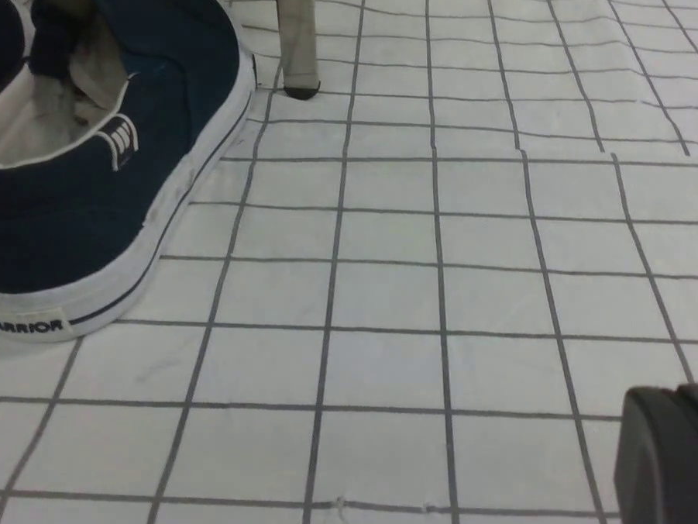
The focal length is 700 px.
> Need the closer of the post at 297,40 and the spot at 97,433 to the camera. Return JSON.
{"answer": "spot at 97,433"}
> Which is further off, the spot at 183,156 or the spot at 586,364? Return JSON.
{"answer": "spot at 183,156"}
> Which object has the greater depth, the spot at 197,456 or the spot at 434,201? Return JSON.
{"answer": "spot at 434,201"}
